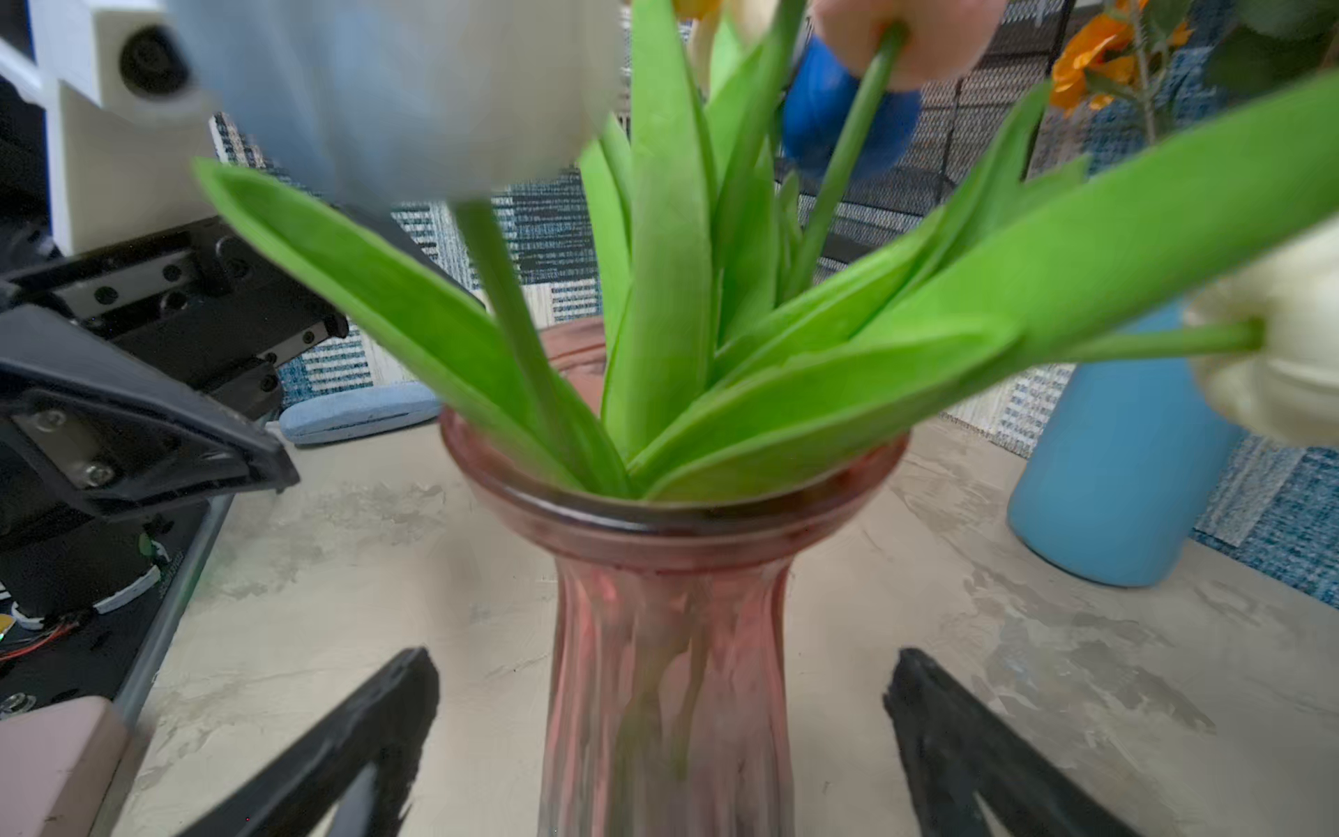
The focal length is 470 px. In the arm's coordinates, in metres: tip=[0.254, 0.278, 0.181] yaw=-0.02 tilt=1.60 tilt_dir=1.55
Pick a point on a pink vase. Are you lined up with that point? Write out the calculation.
Pink vase: at (667, 745)
Spot straight below the gripper: (656, 681)
Error right in the picture ~ 0.003 m
Error up in the picture ~ 0.009 m (as if seen from straight overhead; perspective puts the point's pixel below the landing spot)
Picture right, in the arm's axes = (cos(yaw), sin(yaw)) = (cos(-0.02), sin(-0.02)) = (1.000, -0.020)
Picture up, in the arm's axes = (-sin(yaw), cos(yaw)) = (0.020, 1.000)
Move = error right * picture right + error up * picture up = 0.003 * (1.000, -0.020) + 0.009 * (0.020, 1.000) = (0.003, 0.009) m
Target = tip + move = (0.254, 0.278) + (0.003, 0.009) = (0.257, 0.287) m
Length of the move = sqrt(0.003**2 + 0.009**2) = 0.009 m
Lined up (within 0.02 m)? 0.009 < 0.02, so yes
